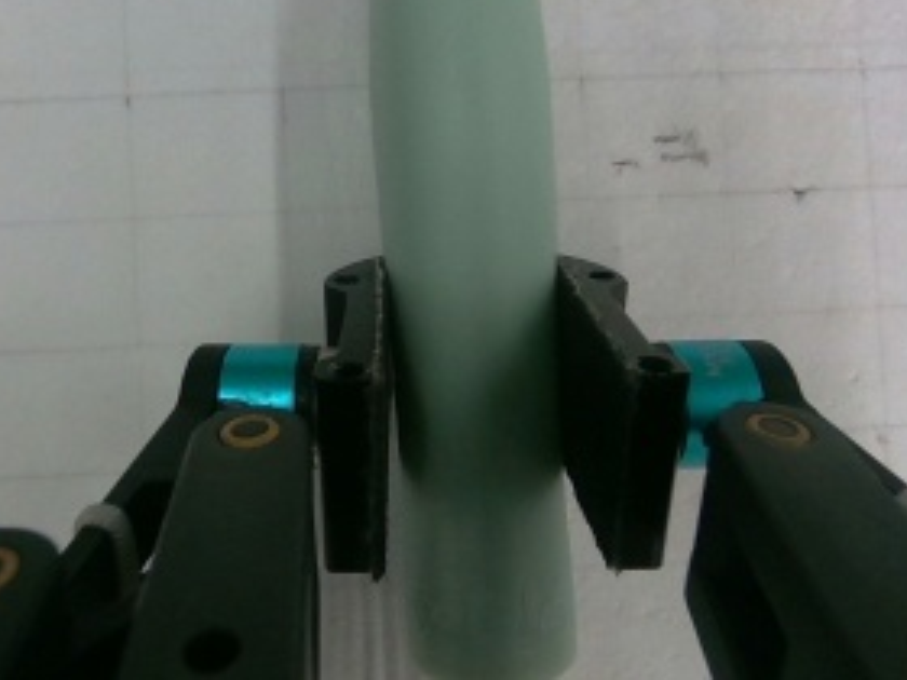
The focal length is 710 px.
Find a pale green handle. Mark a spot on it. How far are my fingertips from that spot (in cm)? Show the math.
Where the fingertips would meet: pixel (450, 331), depth ≈ 11.2 cm
Pale green handle: pixel (458, 59), depth ≈ 8.1 cm
Forward = object depth - fingertip depth = 8.1 - 11.2 = -3.1 cm
Right of the fingertips ≈ -0.2 cm
Down from the fingertips ≈ -3.3 cm
Total distance = √(forward² + right² + down²) = √((-3.1)² + (-0.2)² + (-3.3)²) = 4.5 cm
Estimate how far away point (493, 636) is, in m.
0.08
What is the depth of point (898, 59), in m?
0.12
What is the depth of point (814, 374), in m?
0.11
